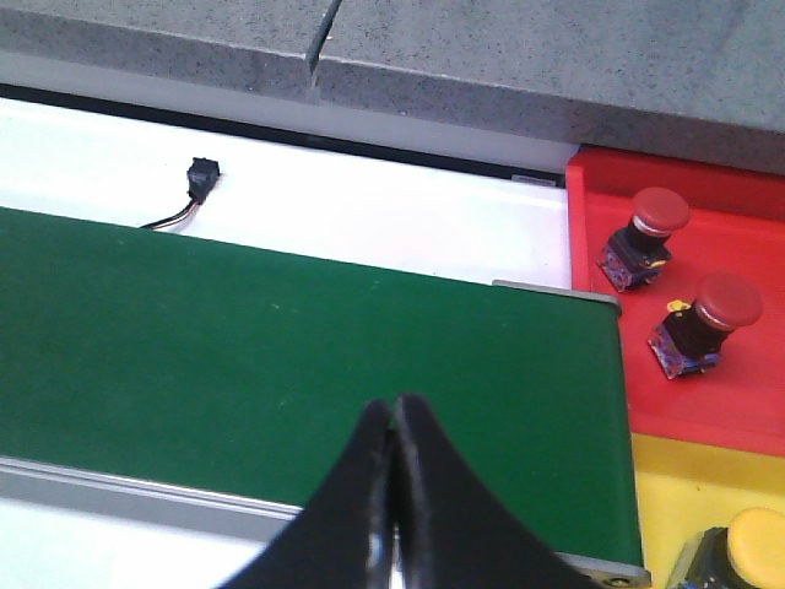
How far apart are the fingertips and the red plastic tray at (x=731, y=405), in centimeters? roughly 36.5cm
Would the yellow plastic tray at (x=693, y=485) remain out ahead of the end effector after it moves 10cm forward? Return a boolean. true
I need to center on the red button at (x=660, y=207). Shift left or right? right
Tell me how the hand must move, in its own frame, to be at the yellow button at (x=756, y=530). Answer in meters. right 0.165m; down 0.135m; forward 0.125m
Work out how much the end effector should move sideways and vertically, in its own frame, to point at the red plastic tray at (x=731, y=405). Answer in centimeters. right 22.1cm; down 14.7cm
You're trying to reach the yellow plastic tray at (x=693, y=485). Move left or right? right
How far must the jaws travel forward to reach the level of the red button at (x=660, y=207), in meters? roughly 0.299m
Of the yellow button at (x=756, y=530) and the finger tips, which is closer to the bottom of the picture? the yellow button at (x=756, y=530)
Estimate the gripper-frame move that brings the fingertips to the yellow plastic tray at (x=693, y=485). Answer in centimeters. right 17.9cm; down 17.4cm; forward 20.4cm
